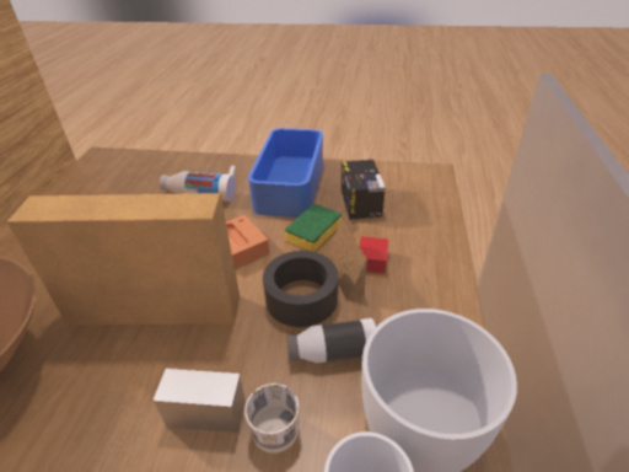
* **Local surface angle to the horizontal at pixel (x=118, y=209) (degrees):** 0
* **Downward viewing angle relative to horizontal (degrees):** 39
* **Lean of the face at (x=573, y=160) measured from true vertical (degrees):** 0
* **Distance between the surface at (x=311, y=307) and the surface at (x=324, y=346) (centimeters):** 7
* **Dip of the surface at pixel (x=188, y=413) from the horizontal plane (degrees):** 90
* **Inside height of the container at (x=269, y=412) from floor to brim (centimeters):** 4
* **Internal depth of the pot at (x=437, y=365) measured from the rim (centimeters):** 10
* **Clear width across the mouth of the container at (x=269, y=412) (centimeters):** 5
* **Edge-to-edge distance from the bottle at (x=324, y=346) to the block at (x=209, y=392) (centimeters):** 7
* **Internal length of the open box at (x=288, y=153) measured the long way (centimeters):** 20
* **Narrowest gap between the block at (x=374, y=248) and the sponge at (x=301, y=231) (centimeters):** 6
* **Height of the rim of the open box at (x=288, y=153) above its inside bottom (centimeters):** 6
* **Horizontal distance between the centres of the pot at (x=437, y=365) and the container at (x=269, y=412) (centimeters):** 17
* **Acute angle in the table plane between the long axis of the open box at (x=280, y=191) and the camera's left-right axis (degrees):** 81
